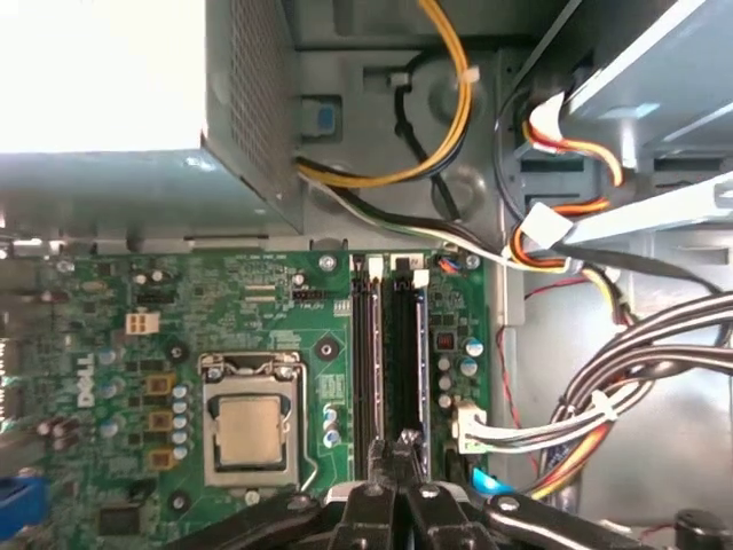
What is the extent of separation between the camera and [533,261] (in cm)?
20.9

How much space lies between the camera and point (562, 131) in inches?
7.27

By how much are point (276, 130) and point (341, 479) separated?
0.167 metres

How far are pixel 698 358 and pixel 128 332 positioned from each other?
23.6cm

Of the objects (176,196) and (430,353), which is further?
(430,353)

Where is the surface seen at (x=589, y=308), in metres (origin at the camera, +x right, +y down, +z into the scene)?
(0.122, 0.015, 0.246)

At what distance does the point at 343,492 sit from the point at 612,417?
118mm

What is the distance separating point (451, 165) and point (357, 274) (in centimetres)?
7.9

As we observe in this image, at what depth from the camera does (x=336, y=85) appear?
0.242m

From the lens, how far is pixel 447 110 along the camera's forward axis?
242 millimetres

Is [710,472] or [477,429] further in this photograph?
[710,472]

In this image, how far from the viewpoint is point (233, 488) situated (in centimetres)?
22.3

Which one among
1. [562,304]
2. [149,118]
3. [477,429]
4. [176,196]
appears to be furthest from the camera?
[562,304]

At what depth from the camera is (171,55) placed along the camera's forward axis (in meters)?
0.088

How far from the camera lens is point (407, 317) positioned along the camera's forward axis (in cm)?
21.9

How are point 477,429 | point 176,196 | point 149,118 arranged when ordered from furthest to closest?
point 477,429
point 176,196
point 149,118

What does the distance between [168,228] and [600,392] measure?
19.5 centimetres

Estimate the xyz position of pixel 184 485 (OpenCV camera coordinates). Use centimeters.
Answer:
(-9.0, 10.2, 22.6)

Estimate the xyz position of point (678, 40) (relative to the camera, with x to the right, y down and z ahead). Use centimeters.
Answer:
(8.5, -6.5, 12.2)

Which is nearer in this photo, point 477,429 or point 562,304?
point 477,429

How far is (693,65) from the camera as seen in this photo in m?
0.137

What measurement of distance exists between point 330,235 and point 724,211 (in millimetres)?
172

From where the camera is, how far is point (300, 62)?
242mm
